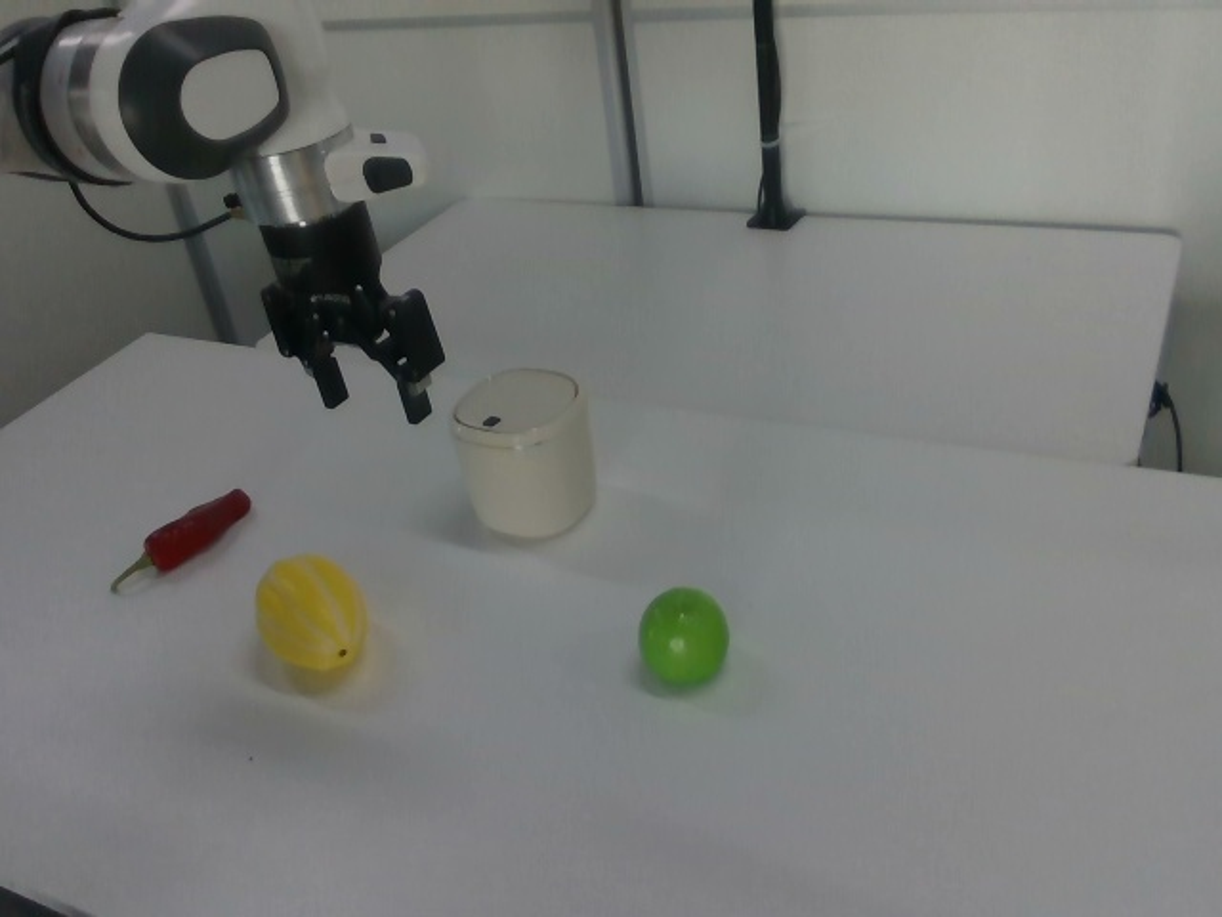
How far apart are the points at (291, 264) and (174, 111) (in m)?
0.16
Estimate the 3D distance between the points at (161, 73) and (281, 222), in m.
0.15
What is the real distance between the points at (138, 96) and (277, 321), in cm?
25.8
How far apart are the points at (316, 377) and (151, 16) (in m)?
0.31
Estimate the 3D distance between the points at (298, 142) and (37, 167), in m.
0.16
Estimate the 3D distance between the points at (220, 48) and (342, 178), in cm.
12.4
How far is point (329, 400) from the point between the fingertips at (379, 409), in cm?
4.4
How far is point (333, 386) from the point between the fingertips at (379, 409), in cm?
4.5
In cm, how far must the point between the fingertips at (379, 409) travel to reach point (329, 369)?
5.2
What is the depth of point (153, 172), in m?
0.68
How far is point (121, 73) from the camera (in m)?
0.64
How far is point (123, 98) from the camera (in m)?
0.64
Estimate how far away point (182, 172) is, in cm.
67.9
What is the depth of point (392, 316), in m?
0.81
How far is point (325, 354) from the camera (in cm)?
90.3
